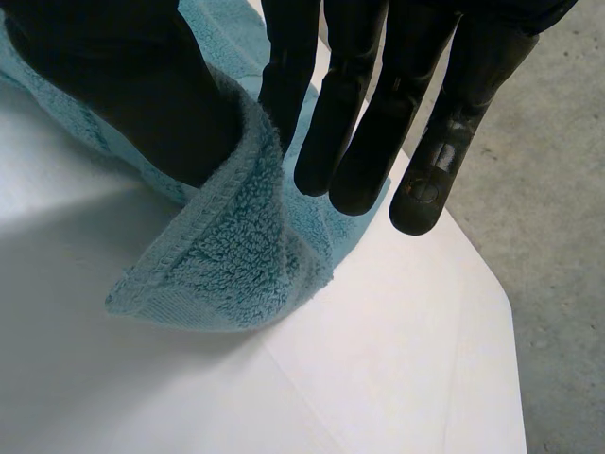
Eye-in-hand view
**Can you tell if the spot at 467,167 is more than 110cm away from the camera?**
no

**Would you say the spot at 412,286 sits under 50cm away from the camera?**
yes

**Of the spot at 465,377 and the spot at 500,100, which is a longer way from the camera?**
spot at 500,100

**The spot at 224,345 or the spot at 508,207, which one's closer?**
spot at 224,345

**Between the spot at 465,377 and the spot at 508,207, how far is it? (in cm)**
37.2

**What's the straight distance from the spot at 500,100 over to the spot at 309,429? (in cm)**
58.0

